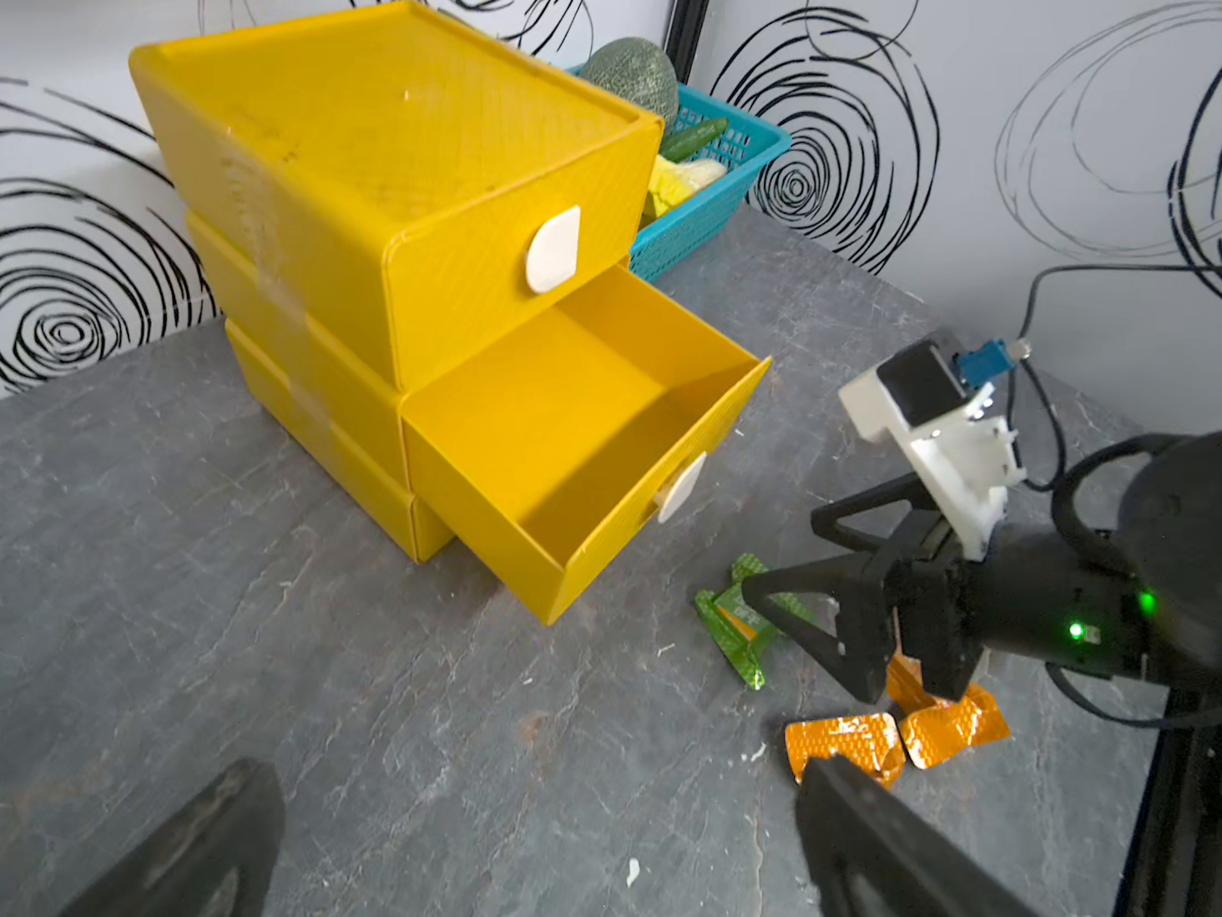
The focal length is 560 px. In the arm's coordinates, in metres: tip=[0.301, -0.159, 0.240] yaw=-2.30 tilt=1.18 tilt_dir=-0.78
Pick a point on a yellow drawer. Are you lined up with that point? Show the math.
Yellow drawer: pixel (567, 424)
Spot straight below the gripper: (487, 906)
Offset right in the picture ≈ 0.037 m
Offset up in the picture ≈ 0.226 m
Picture right, in the arm's axes = (cos(yaw), sin(yaw)) = (cos(-2.30), sin(-2.30)) = (-0.666, -0.746)
Picture up, in the arm's axes = (-sin(yaw), cos(yaw)) = (0.746, -0.666)
Move = offset right × picture right + offset up × picture up = 0.037 × (-0.666, -0.746) + 0.226 × (0.746, -0.666) = (0.144, -0.178) m
Goal = tip + move = (0.301, -0.159) + (0.144, -0.178) = (0.445, -0.337) m
Length of the move = √(0.144² + (-0.178)²) = 0.229 m
Lined up (within 0.02 m)? 0.229 ≥ 0.02, so no
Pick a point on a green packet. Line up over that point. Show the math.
Green packet: pixel (739, 630)
Spot straight below the gripper: (487, 906)
Offset right in the picture ≈ 0.151 m
Offset up in the picture ≈ 0.130 m
Picture right, in the arm's axes = (cos(yaw), sin(yaw)) = (cos(-2.30), sin(-2.30)) = (-0.666, -0.746)
Picture up, in the arm's axes = (-sin(yaw), cos(yaw)) = (0.746, -0.666)
Move = offset right × picture right + offset up × picture up = 0.151 × (-0.666, -0.746) + 0.130 × (0.746, -0.666) = (-0.004, -0.199) m
Goal = tip + move = (0.301, -0.159) + (-0.004, -0.199) = (0.297, -0.358) m
Length of the move = √((-0.004)² + (-0.199)²) = 0.199 m
Lined up already (within 0.02 m)? 0.199 ≥ 0.02, so no
